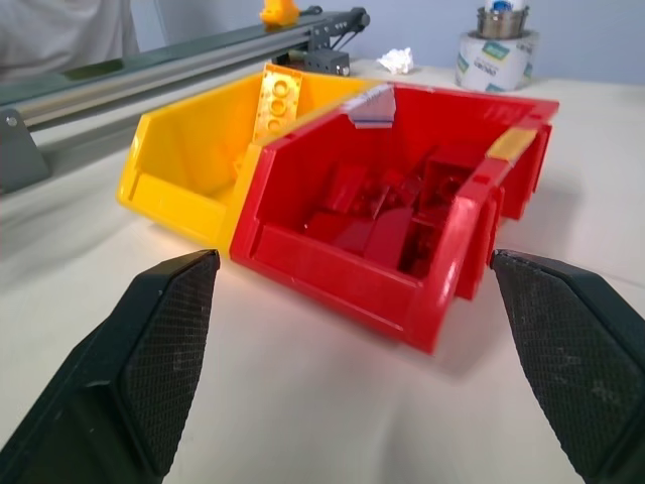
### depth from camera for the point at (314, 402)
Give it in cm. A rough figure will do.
17 cm

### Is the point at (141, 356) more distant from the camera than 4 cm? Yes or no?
yes

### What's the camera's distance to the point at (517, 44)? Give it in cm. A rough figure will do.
49 cm

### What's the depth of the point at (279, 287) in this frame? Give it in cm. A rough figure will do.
23 cm

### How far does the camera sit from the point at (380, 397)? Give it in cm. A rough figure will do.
17 cm

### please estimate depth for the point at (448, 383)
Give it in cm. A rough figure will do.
17 cm

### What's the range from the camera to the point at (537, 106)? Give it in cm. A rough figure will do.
24 cm

